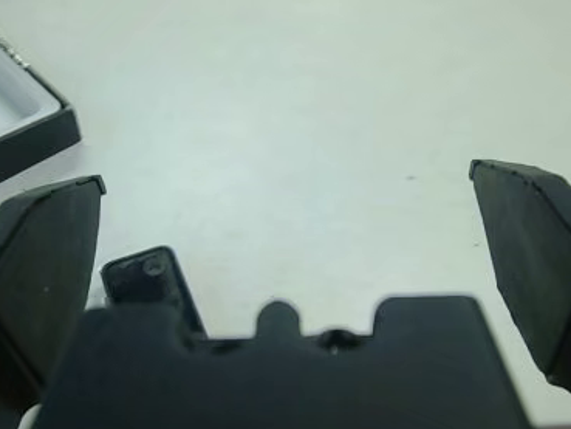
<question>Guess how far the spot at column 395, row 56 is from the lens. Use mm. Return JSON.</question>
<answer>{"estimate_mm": 311}</answer>
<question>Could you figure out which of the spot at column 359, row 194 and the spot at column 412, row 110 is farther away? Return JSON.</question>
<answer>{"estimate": "spot at column 412, row 110"}</answer>
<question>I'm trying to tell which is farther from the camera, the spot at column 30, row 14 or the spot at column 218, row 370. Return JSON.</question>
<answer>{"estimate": "spot at column 30, row 14"}</answer>
